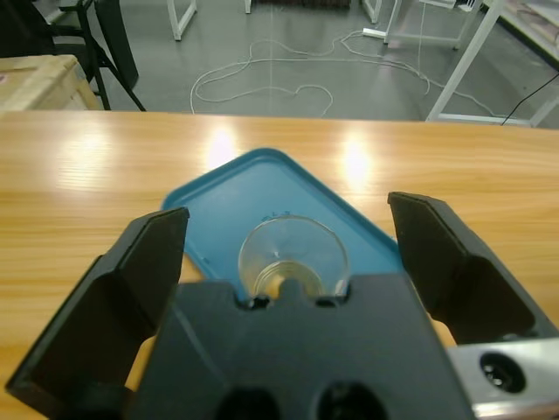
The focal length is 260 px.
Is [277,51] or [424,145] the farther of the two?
[277,51]

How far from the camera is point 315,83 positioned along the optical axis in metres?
1.87

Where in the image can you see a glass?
[292, 261]

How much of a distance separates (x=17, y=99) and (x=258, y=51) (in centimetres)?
193.1

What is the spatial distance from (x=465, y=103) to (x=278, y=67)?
1397 mm

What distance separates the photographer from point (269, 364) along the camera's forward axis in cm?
4.3

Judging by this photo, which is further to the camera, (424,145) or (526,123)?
(526,123)

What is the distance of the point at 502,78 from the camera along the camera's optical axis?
6.948 ft

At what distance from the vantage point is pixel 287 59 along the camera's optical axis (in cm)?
205.3

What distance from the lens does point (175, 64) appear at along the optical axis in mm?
1924

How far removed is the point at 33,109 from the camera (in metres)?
0.60

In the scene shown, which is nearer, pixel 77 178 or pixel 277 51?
pixel 77 178

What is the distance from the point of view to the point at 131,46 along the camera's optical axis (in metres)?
2.04

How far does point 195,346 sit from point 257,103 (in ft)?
6.08

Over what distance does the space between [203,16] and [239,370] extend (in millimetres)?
3233

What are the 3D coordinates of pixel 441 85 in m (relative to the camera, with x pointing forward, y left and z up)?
(1.963, -1.190, 1.076)

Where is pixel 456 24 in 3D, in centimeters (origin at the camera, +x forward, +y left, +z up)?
(262.7, -177.6, 209.2)

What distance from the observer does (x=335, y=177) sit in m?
0.34
